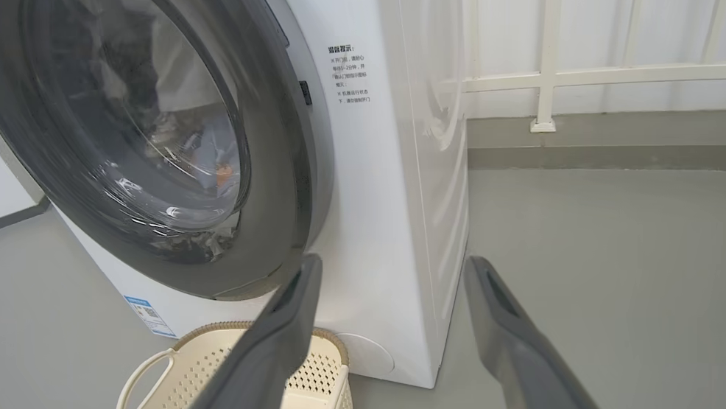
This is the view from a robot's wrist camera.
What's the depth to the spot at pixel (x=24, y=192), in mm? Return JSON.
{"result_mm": 1442}
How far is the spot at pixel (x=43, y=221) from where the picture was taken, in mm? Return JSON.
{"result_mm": 1416}
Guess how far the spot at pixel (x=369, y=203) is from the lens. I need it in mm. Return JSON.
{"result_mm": 363}
